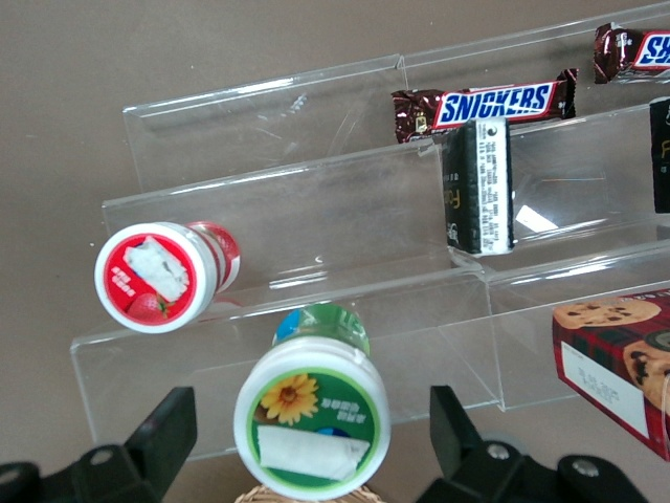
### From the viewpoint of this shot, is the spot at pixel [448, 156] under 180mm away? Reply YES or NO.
NO.

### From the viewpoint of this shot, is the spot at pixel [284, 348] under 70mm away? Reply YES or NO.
NO.

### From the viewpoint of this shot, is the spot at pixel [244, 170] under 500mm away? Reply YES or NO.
YES.

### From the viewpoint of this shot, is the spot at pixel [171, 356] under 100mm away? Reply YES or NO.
NO.

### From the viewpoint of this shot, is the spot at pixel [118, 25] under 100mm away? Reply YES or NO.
NO.

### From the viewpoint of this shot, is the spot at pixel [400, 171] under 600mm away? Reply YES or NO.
YES.

